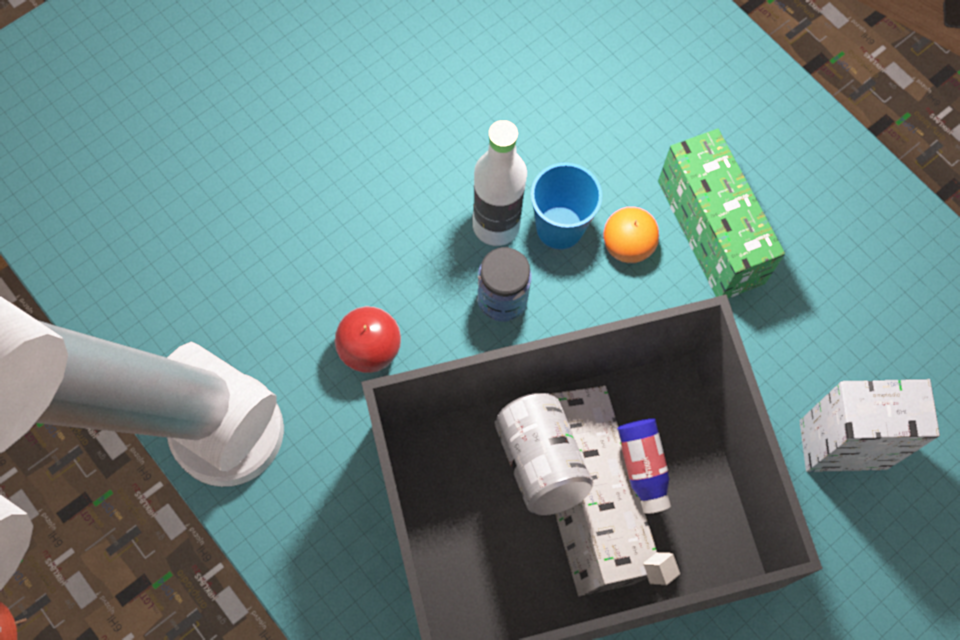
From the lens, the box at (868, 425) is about 1.21 metres away.
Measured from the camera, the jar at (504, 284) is 1.32 metres away.
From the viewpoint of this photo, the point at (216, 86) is 1.52 metres away.
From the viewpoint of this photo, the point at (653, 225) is 1.40 metres away.
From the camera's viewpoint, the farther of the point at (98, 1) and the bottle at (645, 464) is the point at (98, 1).
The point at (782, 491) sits 1.18 metres from the camera.
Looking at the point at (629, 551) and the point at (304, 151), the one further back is the point at (304, 151).
